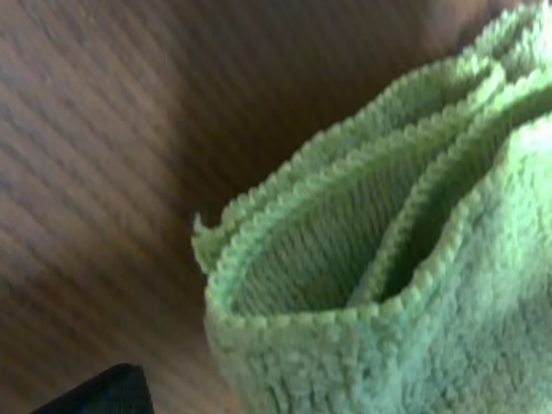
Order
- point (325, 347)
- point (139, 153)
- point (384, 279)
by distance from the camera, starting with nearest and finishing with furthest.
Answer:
point (325, 347), point (384, 279), point (139, 153)

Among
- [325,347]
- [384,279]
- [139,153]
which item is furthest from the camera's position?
[139,153]

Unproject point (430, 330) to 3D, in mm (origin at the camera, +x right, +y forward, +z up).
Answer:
(22, 71, -18)

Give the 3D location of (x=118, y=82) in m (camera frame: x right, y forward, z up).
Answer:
(-0.029, 0.103, 0.023)

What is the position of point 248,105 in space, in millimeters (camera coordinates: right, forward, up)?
(-5, 115, 22)

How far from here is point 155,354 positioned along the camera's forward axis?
0.12m

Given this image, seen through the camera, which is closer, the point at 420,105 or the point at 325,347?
the point at 325,347

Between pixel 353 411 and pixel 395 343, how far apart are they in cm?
1.2

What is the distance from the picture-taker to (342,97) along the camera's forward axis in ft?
0.41

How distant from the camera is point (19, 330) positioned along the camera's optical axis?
0.11 m

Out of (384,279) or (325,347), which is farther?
(384,279)

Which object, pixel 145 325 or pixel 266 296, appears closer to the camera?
pixel 266 296

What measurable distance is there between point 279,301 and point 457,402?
0.03m

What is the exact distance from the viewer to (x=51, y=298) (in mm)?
108

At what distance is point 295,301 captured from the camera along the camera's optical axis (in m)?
0.09

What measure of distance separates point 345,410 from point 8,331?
0.07 meters

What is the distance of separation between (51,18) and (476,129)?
7.6cm

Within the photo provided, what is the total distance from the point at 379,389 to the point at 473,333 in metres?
0.02

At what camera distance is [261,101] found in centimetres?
11.6

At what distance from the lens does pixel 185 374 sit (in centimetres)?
12.4

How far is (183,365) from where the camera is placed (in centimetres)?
12.3

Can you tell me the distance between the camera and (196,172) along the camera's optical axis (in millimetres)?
114
